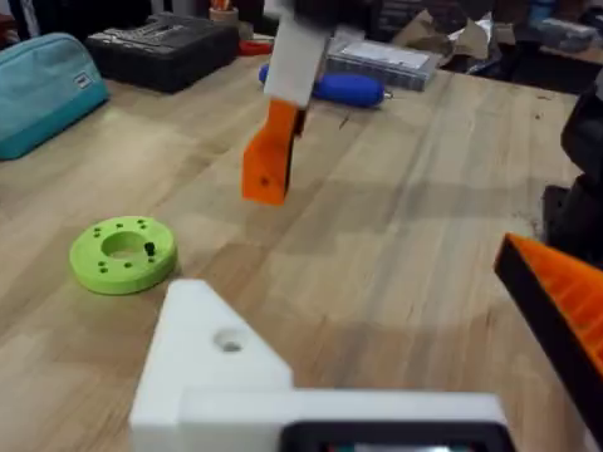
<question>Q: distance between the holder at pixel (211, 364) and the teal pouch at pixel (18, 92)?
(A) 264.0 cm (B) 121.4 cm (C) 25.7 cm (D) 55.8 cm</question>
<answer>D</answer>
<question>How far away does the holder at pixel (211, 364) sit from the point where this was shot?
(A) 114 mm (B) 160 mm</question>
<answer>A</answer>
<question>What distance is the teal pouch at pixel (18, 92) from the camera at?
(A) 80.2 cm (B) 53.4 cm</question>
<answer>B</answer>
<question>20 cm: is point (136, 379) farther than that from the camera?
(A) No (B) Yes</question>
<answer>B</answer>
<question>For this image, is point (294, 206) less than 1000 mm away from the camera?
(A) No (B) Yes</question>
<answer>B</answer>
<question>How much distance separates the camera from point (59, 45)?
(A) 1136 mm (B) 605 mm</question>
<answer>B</answer>
